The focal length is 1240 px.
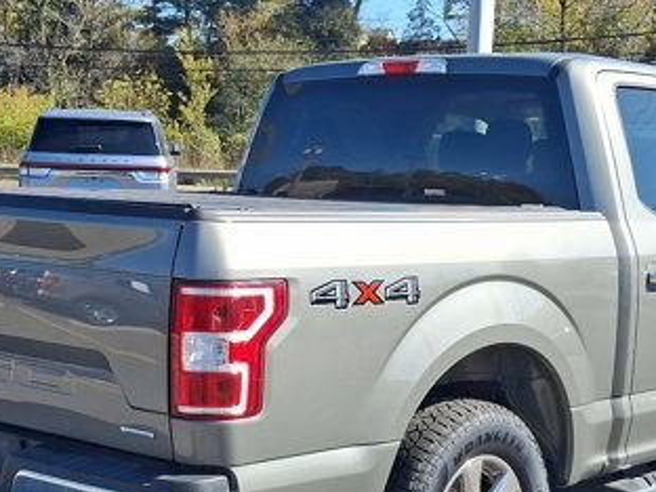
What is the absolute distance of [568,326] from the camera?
14.2 feet

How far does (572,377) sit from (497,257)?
2.02ft

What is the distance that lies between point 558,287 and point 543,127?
32.4 inches

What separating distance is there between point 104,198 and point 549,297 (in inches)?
62.6

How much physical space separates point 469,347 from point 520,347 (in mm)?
354

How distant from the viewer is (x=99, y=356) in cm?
351

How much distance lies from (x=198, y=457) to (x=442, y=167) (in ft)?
6.92

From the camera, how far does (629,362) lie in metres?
4.64

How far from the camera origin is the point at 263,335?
3356mm

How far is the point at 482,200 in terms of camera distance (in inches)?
194

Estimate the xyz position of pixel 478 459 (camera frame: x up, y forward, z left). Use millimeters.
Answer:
(-701, 4045, -495)

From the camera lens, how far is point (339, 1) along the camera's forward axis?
2670 inches

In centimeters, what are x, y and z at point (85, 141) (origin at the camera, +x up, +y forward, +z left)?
(128, 1553, 300)

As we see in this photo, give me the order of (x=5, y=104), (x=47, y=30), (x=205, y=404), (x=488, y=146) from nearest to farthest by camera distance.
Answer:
1. (x=205, y=404)
2. (x=488, y=146)
3. (x=5, y=104)
4. (x=47, y=30)

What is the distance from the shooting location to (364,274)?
363 centimetres

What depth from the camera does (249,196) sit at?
5.32 m

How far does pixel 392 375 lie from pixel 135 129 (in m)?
12.4

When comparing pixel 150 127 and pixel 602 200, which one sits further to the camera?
pixel 150 127

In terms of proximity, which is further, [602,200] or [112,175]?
[112,175]

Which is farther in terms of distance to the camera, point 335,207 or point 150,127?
point 150,127

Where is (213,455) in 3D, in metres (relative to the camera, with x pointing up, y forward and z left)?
(-0.56, 3.32, 0.31)

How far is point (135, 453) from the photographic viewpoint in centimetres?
349

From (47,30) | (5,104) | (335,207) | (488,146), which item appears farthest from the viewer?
(47,30)
